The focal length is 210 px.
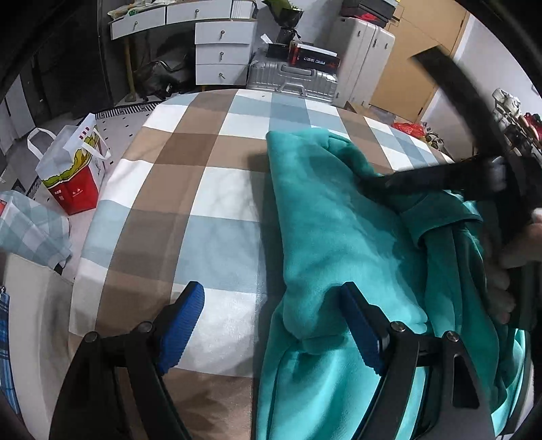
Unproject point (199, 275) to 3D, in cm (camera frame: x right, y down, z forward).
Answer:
(-5.1, 3.2, 14.0)

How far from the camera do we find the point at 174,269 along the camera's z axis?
0.452 feet

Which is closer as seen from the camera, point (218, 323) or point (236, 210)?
point (218, 323)

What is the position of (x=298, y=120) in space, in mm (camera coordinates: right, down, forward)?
(39, -157, 269)

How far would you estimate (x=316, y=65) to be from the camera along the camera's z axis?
738mm

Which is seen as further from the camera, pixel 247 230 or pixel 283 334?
pixel 247 230

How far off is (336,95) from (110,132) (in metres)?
1.286

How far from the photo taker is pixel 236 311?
131 millimetres

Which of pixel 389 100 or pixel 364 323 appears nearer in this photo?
pixel 364 323

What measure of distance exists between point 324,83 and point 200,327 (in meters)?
1.069

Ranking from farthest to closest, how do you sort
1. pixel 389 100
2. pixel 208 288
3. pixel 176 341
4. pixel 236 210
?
pixel 389 100
pixel 236 210
pixel 208 288
pixel 176 341

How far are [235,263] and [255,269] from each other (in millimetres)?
15

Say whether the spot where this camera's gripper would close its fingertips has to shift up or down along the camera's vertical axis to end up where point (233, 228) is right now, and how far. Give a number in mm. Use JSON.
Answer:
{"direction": "up", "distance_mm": 36}

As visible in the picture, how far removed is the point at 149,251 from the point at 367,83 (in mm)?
1332

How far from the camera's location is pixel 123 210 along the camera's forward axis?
150 millimetres

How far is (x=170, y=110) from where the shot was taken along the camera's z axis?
0.742 ft

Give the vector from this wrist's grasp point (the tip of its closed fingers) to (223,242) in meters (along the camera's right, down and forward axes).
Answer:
(-0.036, -0.026, 0.026)

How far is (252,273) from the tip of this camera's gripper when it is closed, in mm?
22

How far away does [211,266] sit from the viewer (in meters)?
0.145

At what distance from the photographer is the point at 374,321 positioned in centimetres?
7.5

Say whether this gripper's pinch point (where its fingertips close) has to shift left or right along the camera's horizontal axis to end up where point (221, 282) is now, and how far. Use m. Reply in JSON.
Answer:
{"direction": "left", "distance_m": 0.035}

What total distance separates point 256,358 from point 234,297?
0.044m

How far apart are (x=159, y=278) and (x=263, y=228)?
0.089m

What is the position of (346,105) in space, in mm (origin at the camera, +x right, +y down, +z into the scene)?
(437, -727, 1002)

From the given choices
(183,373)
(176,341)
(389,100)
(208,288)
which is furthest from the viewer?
(389,100)

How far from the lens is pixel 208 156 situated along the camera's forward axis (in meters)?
0.200

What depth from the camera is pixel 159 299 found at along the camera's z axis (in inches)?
4.90
